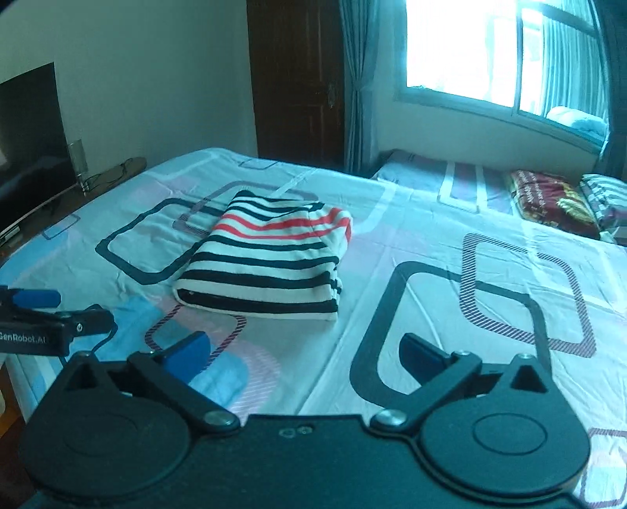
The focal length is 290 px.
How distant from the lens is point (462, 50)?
1.378 meters

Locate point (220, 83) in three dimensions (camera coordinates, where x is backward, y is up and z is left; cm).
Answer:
(-188.7, 146.3, 71.3)

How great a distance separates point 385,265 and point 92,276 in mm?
544

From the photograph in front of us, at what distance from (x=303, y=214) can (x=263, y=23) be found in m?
2.257

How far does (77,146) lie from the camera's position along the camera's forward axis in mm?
1050

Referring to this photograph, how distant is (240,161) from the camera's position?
878 millimetres

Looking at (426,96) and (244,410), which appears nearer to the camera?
(244,410)

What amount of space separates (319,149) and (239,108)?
78.5cm

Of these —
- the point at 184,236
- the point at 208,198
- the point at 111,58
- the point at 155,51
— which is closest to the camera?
the point at 184,236

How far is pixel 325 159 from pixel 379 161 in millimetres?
467

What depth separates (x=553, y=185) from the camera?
1.161m

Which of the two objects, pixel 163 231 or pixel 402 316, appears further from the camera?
pixel 163 231

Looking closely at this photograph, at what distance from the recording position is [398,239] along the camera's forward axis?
521 mm

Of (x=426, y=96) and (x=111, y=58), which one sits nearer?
(x=111, y=58)

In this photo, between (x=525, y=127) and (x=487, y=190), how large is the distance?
676mm

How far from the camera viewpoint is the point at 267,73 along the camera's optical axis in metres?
1.985

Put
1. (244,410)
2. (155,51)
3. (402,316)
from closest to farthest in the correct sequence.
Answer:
(244,410)
(402,316)
(155,51)

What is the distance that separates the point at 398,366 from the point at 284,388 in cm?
13.4

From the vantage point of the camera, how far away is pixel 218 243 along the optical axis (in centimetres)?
43.0

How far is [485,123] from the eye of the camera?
1.525m

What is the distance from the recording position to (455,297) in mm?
395

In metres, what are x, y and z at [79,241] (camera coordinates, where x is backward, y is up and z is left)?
(-0.523, 0.063, 0.541)

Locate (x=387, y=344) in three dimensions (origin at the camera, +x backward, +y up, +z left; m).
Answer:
(-0.343, -0.094, -0.096)
